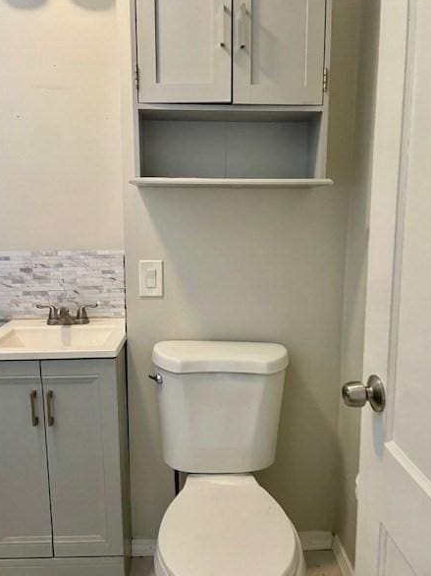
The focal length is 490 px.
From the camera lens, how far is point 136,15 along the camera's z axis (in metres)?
1.39

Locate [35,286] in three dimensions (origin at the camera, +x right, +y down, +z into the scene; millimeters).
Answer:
(-685, -5, 1869)

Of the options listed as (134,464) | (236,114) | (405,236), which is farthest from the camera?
(134,464)

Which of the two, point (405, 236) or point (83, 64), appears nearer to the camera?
point (405, 236)

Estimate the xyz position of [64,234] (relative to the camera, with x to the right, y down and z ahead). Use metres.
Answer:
(-0.57, -0.20, 1.86)

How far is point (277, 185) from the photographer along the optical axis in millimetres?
1533

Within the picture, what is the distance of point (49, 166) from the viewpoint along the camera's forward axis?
1.81 m

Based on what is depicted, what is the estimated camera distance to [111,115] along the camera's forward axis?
179 centimetres

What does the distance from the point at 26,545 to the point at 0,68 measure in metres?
1.65

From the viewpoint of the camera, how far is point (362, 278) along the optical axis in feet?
5.20

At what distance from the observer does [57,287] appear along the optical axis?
1876mm

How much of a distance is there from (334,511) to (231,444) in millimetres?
628

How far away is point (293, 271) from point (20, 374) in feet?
3.20

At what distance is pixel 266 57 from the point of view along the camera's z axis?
1.43m

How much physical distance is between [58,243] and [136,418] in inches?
28.3

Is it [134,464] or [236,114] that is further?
[134,464]

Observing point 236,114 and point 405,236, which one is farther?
point 236,114

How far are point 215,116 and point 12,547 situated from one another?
1.58 metres

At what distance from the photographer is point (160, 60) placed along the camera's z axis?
55.8 inches

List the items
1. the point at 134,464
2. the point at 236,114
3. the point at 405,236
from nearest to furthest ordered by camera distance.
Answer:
1. the point at 405,236
2. the point at 236,114
3. the point at 134,464

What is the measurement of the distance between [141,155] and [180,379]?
0.74 m

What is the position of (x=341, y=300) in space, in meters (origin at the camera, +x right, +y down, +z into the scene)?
(0.46, 0.04, 1.78)

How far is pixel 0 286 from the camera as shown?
73.3 inches
